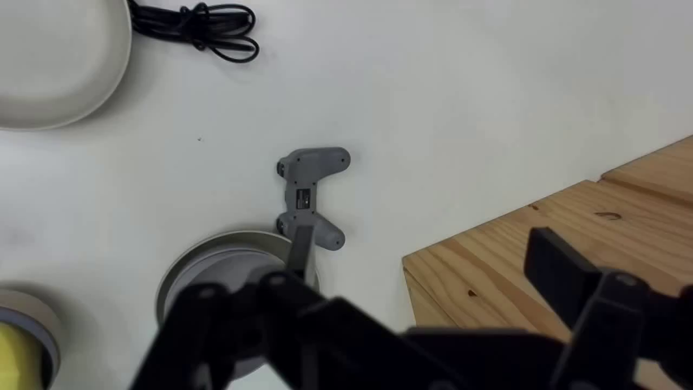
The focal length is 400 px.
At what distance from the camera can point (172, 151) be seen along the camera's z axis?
0.501 meters

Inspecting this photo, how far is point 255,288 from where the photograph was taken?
116 mm

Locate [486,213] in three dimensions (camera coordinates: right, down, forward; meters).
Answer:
(0.244, 0.030, 0.699)

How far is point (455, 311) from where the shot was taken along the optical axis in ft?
1.666

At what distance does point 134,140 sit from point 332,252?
31.5 cm

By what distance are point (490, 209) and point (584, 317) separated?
25.04 inches

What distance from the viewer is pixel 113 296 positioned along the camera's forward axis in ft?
1.759

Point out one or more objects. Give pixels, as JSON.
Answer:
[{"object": "bundled black cable", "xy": [198, 26]}]

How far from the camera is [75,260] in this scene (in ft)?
1.661

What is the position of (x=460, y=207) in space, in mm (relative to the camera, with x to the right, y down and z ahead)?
(191, 19, 677)

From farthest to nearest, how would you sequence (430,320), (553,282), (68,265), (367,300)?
(367,300)
(430,320)
(68,265)
(553,282)

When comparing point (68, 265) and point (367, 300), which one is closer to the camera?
point (68, 265)

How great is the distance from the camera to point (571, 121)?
27.15 inches

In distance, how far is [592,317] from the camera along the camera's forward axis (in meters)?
0.093

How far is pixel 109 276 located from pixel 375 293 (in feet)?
1.305

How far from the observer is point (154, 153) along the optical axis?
49.4cm

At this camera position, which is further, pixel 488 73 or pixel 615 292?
pixel 488 73

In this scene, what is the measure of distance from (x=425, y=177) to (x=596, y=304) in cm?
54.2
